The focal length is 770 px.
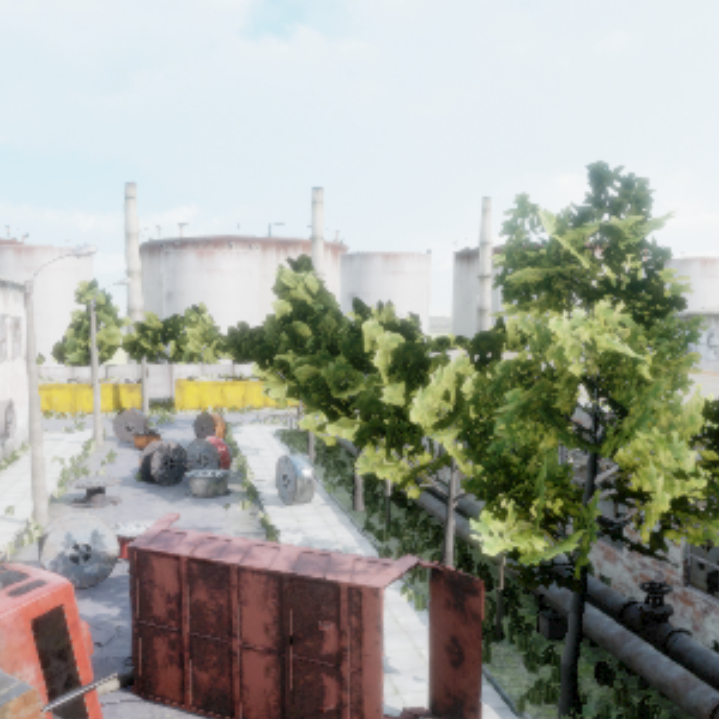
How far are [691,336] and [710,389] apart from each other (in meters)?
11.8

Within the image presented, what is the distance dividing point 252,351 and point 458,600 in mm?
26631

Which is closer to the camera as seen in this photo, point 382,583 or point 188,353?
point 382,583

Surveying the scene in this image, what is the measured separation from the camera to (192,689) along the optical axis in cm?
1427

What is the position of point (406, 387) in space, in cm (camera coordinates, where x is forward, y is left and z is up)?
(1965, -121, -81)

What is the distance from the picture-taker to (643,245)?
41.1 feet

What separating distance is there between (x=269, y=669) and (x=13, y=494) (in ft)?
80.0

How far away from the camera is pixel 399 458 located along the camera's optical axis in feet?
67.3

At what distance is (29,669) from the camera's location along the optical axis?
38.7 feet

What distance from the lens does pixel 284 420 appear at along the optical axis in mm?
56898

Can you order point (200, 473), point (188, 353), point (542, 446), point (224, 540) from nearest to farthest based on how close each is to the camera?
1. point (542, 446)
2. point (224, 540)
3. point (200, 473)
4. point (188, 353)

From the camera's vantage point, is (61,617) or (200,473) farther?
(200,473)

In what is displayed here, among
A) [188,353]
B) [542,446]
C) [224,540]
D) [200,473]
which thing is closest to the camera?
[542,446]

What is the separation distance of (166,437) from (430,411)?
35.3 metres

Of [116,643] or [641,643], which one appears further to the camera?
[116,643]

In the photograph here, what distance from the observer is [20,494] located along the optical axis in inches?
1324

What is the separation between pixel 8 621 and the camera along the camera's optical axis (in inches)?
454

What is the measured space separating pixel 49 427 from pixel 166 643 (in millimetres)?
45571

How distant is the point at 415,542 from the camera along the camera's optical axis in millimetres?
24823

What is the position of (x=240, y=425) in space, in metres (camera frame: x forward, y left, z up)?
(55.89, 8.63, -5.12)

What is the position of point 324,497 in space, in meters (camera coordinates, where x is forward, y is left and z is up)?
(32.81, 1.48, -6.13)

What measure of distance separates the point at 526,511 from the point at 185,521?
61.6 feet

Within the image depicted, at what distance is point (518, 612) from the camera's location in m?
18.5
